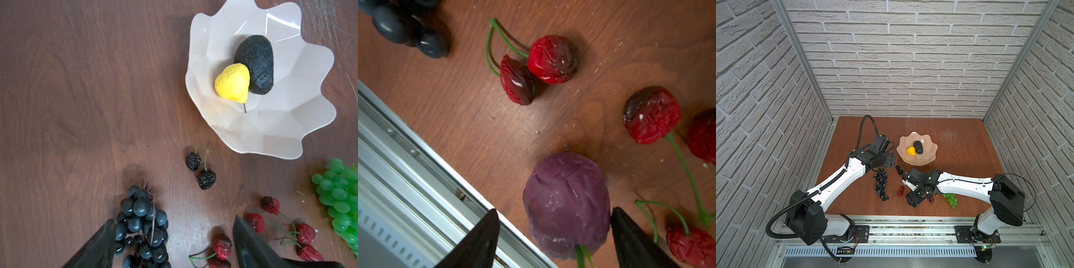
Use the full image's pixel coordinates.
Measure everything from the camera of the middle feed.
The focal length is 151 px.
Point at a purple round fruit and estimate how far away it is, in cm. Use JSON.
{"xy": [566, 203], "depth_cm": 7.4}
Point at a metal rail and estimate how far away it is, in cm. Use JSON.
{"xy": [418, 162], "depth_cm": 16.3}
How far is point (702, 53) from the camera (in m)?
0.090
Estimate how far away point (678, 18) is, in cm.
8.8
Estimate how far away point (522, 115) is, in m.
0.120
